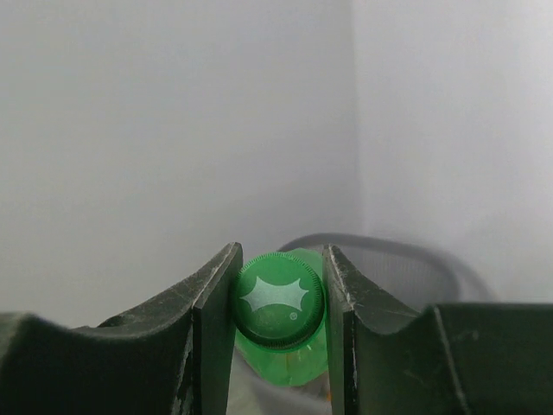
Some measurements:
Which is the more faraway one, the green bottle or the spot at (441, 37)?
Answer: The spot at (441, 37) is the more distant one.
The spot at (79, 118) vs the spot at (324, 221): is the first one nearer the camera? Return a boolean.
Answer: True
